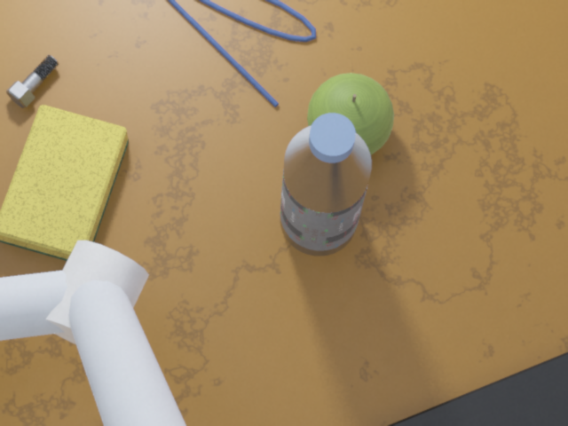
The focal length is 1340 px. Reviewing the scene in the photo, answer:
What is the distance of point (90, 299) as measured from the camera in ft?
2.838

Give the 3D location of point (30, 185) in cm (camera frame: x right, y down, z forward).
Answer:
(-19.2, -2.1, 101.4)

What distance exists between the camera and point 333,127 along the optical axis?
0.872 meters

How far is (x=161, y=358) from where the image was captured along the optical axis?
39.38 inches

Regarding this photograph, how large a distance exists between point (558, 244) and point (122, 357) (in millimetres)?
401

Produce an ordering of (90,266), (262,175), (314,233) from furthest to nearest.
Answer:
(262,175) → (314,233) → (90,266)

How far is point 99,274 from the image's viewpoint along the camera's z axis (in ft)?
2.921

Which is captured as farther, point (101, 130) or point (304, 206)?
point (101, 130)

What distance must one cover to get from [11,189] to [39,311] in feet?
0.520

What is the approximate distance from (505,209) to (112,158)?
307 mm

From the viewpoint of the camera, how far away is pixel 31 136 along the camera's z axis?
1027mm

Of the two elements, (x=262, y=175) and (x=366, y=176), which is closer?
(x=366, y=176)

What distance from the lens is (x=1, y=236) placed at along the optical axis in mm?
1006

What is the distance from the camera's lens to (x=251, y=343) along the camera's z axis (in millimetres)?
1006

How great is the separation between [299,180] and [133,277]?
130mm

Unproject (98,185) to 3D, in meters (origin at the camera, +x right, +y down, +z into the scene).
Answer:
(-0.141, -0.021, 1.015)

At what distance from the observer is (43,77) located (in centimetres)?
105.6
